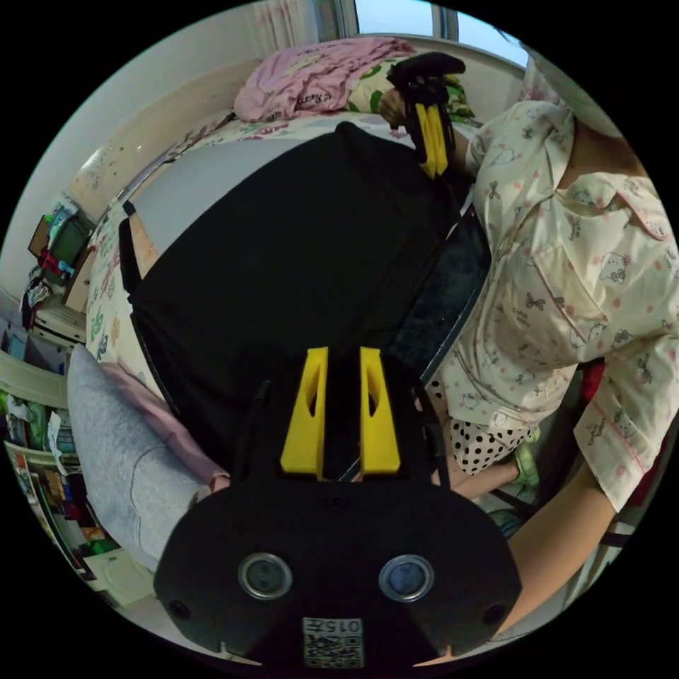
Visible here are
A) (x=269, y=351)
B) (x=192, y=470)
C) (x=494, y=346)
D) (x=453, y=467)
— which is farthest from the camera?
(x=453, y=467)

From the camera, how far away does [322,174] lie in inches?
12.62

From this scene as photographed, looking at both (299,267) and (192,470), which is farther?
(299,267)

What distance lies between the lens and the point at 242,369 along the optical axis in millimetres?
241

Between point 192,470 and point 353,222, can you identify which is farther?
point 353,222

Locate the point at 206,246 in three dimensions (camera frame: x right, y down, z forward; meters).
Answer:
(-0.259, -0.192, 0.298)

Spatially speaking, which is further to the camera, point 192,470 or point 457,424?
point 457,424

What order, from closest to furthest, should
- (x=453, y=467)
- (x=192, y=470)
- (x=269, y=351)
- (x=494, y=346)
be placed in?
(x=192, y=470) < (x=269, y=351) < (x=494, y=346) < (x=453, y=467)

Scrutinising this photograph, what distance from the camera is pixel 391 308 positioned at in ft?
0.79

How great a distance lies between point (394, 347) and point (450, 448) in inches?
18.00

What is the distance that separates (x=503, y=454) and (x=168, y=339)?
0.86 metres

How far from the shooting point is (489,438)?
0.42m

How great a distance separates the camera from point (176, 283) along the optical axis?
0.28 meters

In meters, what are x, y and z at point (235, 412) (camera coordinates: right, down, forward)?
(-0.135, 0.083, 0.225)

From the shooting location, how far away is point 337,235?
0.901ft

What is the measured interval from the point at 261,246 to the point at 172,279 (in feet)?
0.66

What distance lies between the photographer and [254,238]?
289mm

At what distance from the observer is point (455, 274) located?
248mm

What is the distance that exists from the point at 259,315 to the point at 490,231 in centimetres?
37.8

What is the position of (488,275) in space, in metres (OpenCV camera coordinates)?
(0.230, -0.113, 0.250)

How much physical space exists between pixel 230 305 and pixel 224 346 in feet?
0.20

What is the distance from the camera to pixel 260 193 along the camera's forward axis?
322 mm

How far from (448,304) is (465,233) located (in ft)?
0.49
